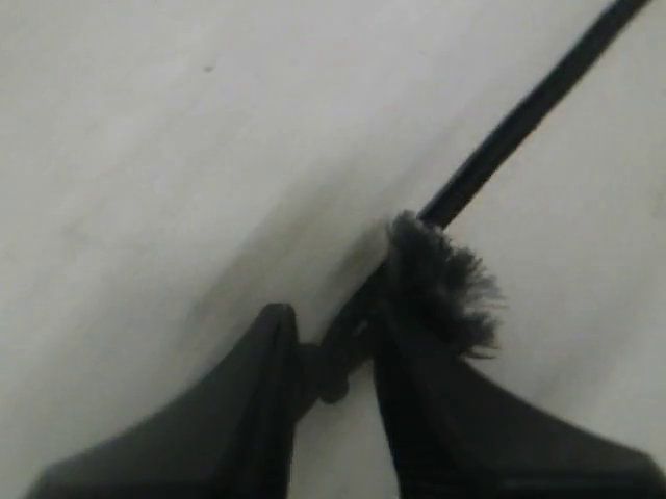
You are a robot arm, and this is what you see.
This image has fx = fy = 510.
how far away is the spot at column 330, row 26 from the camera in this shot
About 15.6 centimeters.

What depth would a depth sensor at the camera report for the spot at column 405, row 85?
About 15.8 centimeters.

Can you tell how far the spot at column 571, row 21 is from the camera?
About 15.9 centimeters.

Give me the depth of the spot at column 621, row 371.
About 16.8 centimeters.

